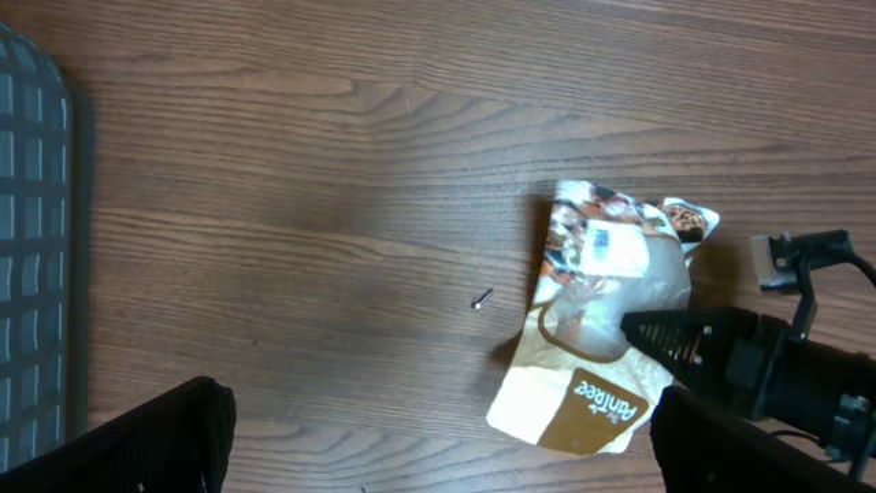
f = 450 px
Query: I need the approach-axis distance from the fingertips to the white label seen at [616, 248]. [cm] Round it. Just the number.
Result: 22
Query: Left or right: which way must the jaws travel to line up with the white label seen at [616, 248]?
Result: right
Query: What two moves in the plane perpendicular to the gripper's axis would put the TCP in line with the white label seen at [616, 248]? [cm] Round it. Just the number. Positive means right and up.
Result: 13, -7
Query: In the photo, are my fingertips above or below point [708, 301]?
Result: below
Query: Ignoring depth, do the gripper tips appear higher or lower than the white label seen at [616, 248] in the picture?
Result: lower
